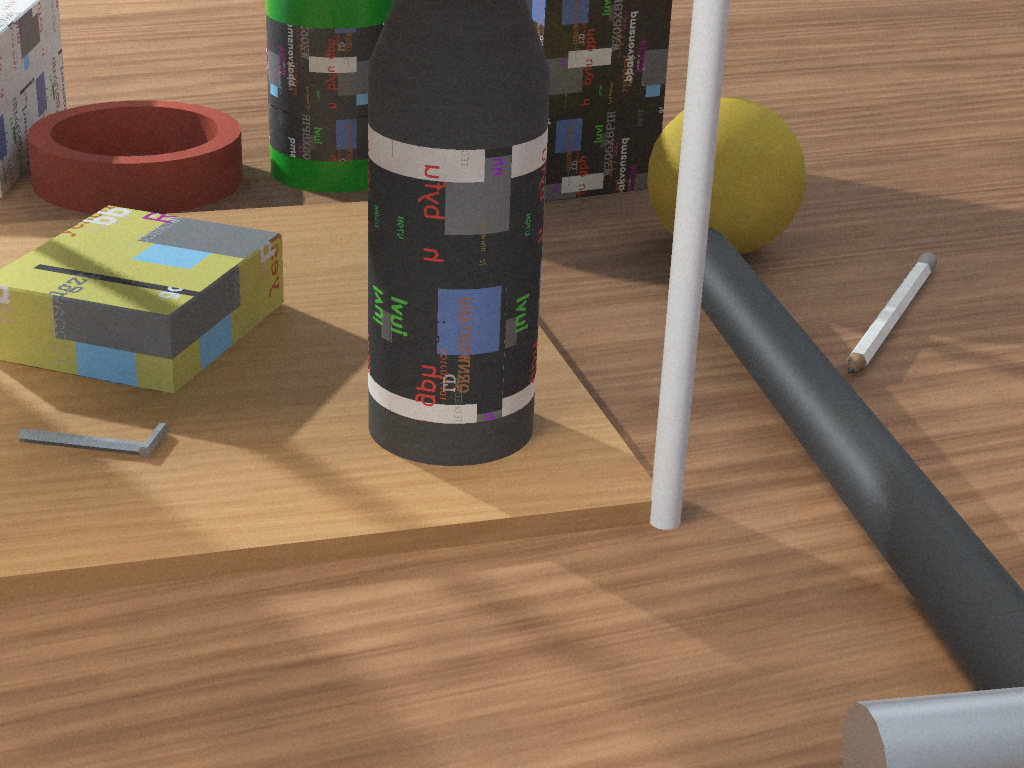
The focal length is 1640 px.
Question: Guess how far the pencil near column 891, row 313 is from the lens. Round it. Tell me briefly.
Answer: Estimated at 25 inches.

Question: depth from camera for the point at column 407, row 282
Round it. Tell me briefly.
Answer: Depth: 19 inches.

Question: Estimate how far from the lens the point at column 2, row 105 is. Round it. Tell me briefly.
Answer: Roughly 29 inches.

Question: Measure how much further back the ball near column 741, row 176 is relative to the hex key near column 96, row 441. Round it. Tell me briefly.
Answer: Something like 6 inches.

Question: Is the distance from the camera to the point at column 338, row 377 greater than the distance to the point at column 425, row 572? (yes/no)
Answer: Yes.

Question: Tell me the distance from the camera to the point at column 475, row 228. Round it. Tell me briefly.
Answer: Roughly 19 inches.

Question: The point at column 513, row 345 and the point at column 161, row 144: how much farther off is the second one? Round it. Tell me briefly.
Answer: About 12 inches further away.

